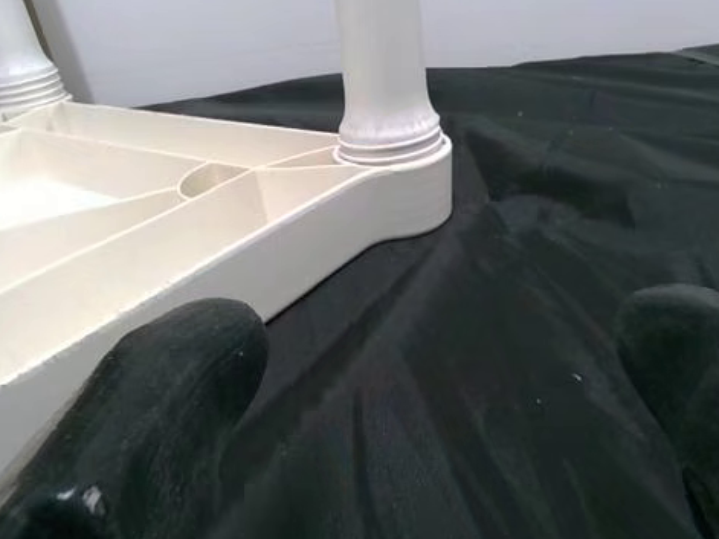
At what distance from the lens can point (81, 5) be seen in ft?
1.699

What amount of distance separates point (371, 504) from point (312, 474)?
19 mm

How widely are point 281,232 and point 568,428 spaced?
0.114m

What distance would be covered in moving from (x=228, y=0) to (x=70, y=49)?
0.142m

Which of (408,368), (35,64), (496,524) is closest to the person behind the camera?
(496,524)

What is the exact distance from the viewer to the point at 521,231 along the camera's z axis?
0.925 feet

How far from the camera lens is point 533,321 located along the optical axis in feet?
0.708

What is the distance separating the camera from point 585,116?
423 mm

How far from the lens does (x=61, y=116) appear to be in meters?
0.470

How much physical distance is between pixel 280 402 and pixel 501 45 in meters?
0.442

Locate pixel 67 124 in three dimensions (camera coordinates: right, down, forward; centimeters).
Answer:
(-21.3, -10.7, 46.3)

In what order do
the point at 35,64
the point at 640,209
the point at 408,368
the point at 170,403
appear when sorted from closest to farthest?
the point at 170,403, the point at 408,368, the point at 640,209, the point at 35,64

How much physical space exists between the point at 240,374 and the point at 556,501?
96 millimetres

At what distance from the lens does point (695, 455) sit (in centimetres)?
7.8

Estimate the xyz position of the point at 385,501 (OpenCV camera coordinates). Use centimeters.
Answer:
(0.7, 5.7, 15.4)

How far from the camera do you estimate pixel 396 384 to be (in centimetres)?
19.3

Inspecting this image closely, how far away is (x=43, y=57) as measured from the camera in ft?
1.640

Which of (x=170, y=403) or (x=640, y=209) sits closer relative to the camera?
(x=170, y=403)

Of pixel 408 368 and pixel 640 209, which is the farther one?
pixel 640 209

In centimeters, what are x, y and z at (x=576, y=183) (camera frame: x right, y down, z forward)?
(10.9, -4.3, 30.4)

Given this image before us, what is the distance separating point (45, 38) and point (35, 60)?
0.176 ft

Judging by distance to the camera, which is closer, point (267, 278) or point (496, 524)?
point (496, 524)

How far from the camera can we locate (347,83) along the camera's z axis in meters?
0.256
